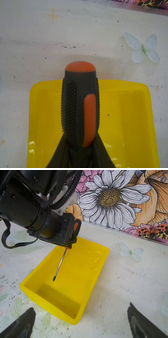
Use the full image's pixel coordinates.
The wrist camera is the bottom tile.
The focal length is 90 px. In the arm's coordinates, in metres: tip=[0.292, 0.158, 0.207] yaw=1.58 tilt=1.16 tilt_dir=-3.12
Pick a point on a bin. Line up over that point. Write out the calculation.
Bin: pixel (31, 286)
Where the gripper would land: (82, 330)
Offset right in the picture ≈ -0.149 m
Offset up in the picture ≈ 0.096 m
Picture right, in the arm's axes = (cos(yaw), sin(yaw)) = (cos(1.58), sin(1.58)) = (-0.009, 1.000)
Picture up, in the arm's axes = (-sin(yaw), cos(yaw)) = (-1.000, -0.009)
Move = offset right · picture right + offset up · picture up = -0.149 · (-0.009, 1.000) + 0.096 · (-1.000, -0.009) = (-0.095, -0.150) m
Goal = tip + move = (0.292, 0.158) + (-0.095, -0.150) = (0.197, 0.008) m
Distance to move = √((-0.095)² + (-0.150)²) = 0.178 m
Lined up to begin with (within 0.02 m)? 0.178 ≥ 0.02, so no
